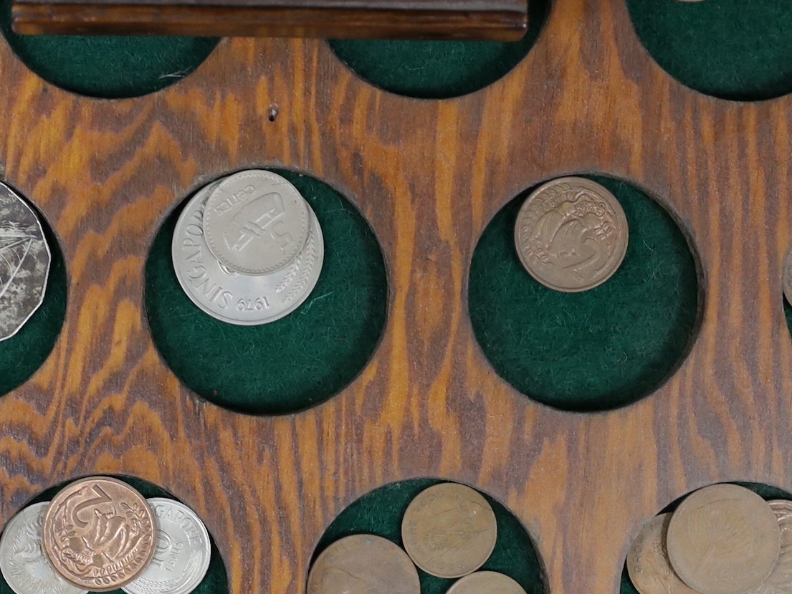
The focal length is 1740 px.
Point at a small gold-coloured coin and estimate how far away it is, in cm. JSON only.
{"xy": [723, 539], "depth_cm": 32.2}
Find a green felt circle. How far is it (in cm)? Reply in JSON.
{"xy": [287, 341], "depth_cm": 32.7}
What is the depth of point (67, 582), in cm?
31.9
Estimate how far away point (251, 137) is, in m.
0.320
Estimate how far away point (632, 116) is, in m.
0.322
